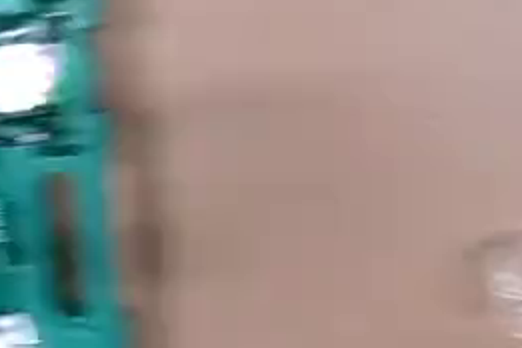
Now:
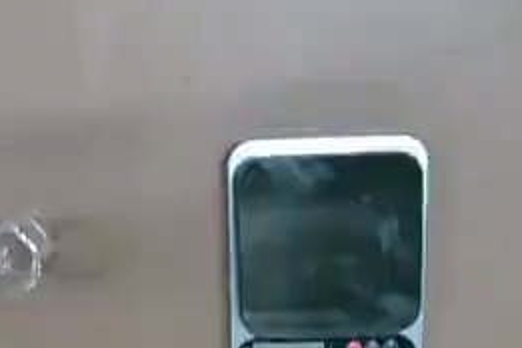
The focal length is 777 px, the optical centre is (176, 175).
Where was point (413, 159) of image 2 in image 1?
out of view
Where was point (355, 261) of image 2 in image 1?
out of view
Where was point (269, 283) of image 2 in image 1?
out of view
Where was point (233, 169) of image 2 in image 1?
out of view
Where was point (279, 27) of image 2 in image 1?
out of view
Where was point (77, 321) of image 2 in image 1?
out of view
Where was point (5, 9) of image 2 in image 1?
out of view
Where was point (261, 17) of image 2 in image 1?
out of view
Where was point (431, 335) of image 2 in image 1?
out of view
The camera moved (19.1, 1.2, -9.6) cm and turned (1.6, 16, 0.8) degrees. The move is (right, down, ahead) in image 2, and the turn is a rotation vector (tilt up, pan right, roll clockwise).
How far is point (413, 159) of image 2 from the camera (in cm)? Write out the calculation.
Match in image 1: out of view, so can't triangulate
Estimated depth ≈ 57.3 cm
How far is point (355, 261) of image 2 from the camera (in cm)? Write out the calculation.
Match in image 1: out of view, so can't triangulate
Estimated depth ≈ 58.7 cm
